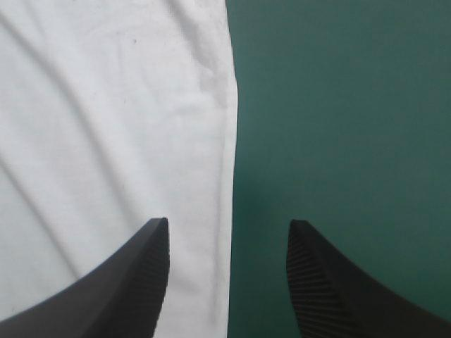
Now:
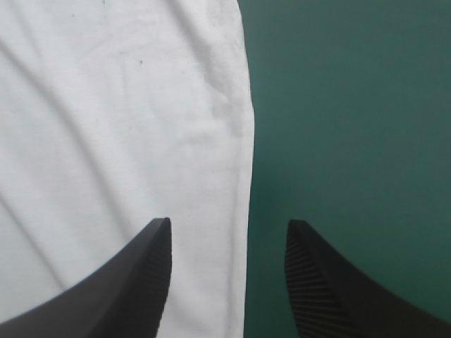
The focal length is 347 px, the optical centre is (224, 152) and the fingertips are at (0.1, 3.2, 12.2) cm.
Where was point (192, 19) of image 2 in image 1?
[181, 1]
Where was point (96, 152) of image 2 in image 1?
[94, 123]
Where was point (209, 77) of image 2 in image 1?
[196, 53]
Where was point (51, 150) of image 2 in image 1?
[52, 121]
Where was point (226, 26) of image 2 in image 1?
[211, 7]
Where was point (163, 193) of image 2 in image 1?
[155, 161]
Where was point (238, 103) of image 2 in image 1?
[222, 76]
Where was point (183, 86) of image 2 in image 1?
[173, 63]
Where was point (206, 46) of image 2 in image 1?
[193, 25]
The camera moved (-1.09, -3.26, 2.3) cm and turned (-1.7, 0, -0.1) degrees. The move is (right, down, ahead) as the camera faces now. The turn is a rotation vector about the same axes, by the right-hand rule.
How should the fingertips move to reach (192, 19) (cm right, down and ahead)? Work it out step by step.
In image 1: (181, 1)
Lens distortion: small
Without the rotation = (181, 1) rotated by (1.7, 0, 0.1) degrees = (181, -11)
Parallax in y = -11 − 19 = -30 px
Pixels from centre = -11 − 152 = -163 px
Depth = (focal length × move down − pixels from centre × move ahead) / parallax = (347 × (-3.26) − (-163) × 2.3) / (-30) = (-1131.22 − (-374.9)) / (-30) = -756.32 / (-30) = 25.2 cm
Right of the camera = (x − centre x) × depth / focal length = (192 − 224) × 25.2 / 347 = -2.3 cm
Down from the camera = (y − centre y) × depth / focal length = (19 − 152) × 25.2 / 347 = -9.7 cm
Offset = (right, down, depth) − fingertips = (-2.3, -9.7, 25.2) − (0.1, 3.2, 12.2) = (-2.4, -12.9, 13.0) cm
Is that point where the fingertips would close? no
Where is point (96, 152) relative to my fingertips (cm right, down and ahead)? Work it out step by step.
In image 1: (94, 123)
Lens distortion: small
Without the rotation = (94, 123) rotated by (1.7, 0, 0.1) degrees = (94, 112)
Parallax in y = 112 − 152 = -40 px
Pixels from centre = 112 − 152 = -40 px
Depth = (focal length × move down − pixels from centre × move ahead) / parallax = (347 × (-3.26) − (-40) × 2.3) / (-40) = (-1131.22 − (-92)) / (-40) = -1039.22 / (-40) = 26.0 cm
Right of the camera = (x − centre x) × depth / focal length = (96 − 224) × 26.0 / 347 = -9.6 cm
Down from the camera = (y − centre y) × depth / focal length = (152 − 152) × 26.0 / 347 = 0.0 cm
Offset = (right, down, depth) − fingertips = (-9.6, 0.0, 26.0) − (0.1, 3.2, 12.2) = (-9.7, -3.2, 13.8) cm
Is that point where the fingertips would close? no
